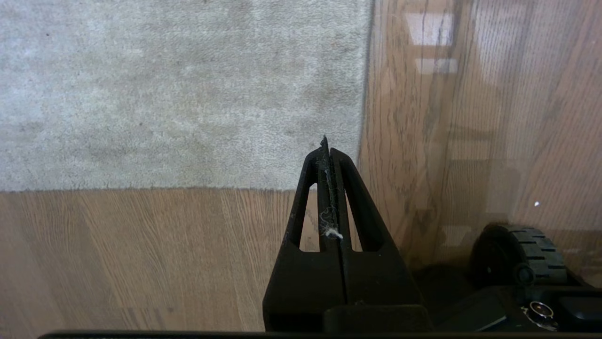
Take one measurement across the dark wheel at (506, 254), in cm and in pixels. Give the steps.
True size ≈ 13.2 cm
Endpoints: (471, 255), (559, 253)
Size in the image = √((559 − 471)² + (255 − 253)²) = 88 px
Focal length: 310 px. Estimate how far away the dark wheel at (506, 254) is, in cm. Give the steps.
Depth = focal length × true size ÷ size in the image = 310 × 13.2 ÷ 88 = 46.5 cm
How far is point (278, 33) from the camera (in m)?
0.405
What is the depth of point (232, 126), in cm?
45.7
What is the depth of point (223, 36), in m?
0.409
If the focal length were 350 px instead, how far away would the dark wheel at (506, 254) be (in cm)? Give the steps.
Depth = focal length × true size ÷ size in the image = 350 × 13.2 ÷ 88 = 52.5 cm
